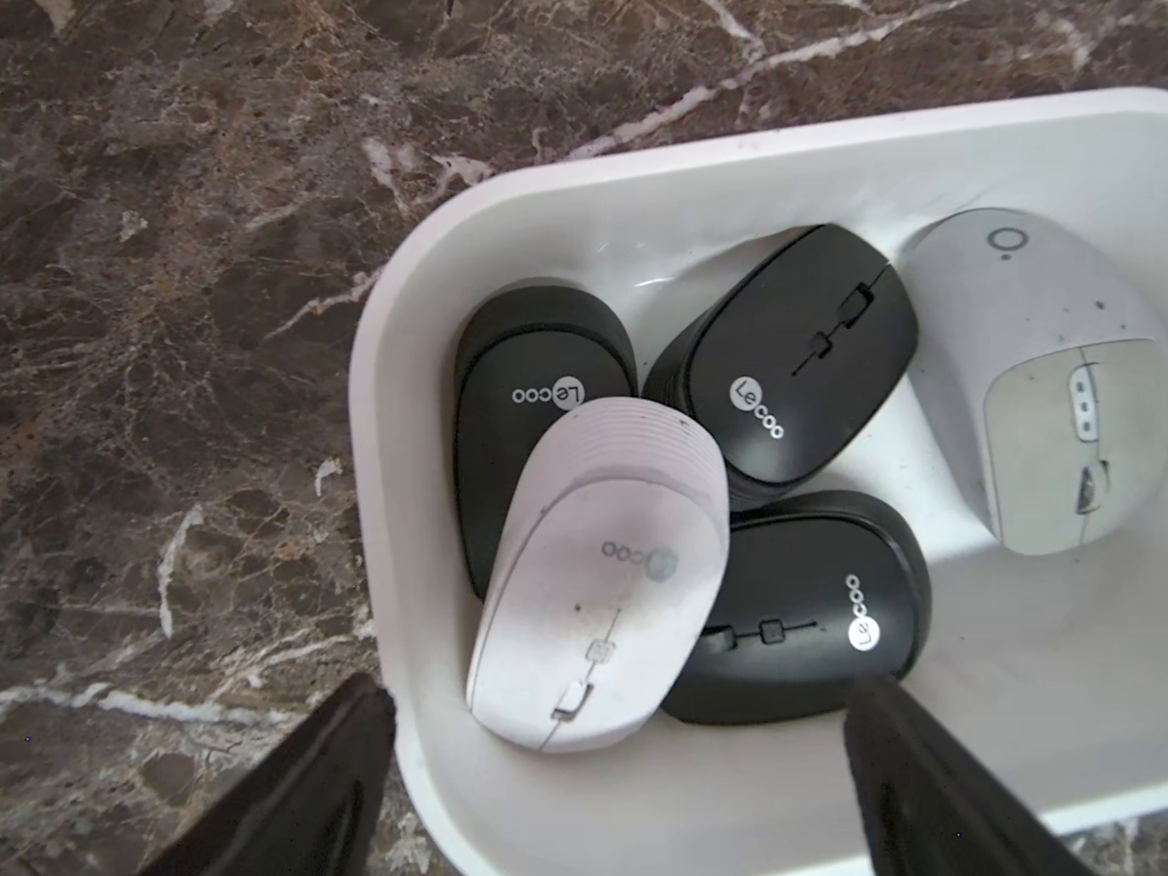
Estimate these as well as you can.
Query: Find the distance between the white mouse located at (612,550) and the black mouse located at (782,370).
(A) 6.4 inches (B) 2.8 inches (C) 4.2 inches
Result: (B)
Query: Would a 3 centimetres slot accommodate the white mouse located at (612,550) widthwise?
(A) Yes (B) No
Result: (B)
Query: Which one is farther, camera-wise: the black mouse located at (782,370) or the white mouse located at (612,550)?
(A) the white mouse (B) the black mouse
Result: (B)
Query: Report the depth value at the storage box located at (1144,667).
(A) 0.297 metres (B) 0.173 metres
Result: (B)
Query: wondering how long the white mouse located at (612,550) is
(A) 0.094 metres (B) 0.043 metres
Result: (A)
